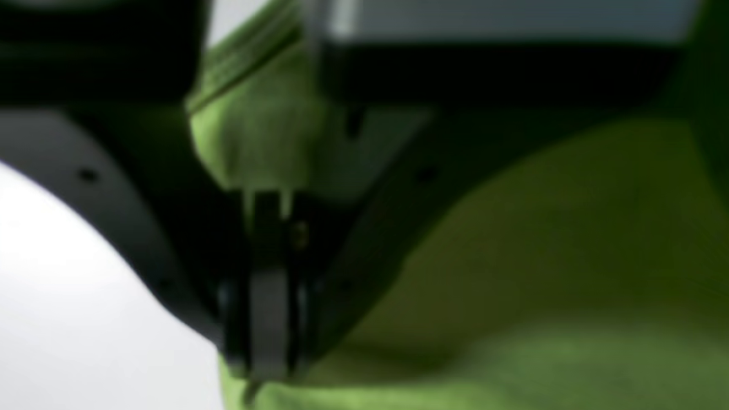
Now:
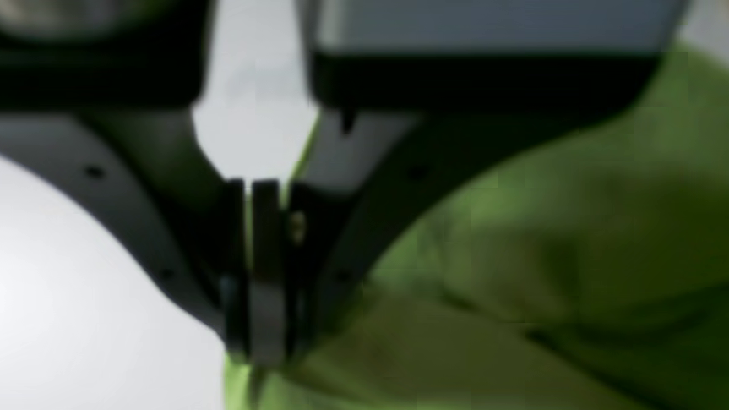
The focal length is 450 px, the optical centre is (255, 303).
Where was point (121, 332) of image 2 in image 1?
out of view
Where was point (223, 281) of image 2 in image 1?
on the gripper
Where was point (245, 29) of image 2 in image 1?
out of view
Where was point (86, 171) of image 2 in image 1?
on the gripper
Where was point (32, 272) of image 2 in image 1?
out of view
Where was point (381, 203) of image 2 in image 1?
on the gripper
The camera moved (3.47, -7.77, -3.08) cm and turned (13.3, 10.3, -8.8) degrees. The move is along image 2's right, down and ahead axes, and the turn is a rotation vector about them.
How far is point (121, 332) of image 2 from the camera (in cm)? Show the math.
Same point in image 1: out of view, so can't triangulate
Estimated depth ≈ 17.1 cm
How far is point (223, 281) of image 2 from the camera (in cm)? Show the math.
Same point in image 1: it moves with the camera, so can't triangulate
Estimated depth ≈ 9.2 cm
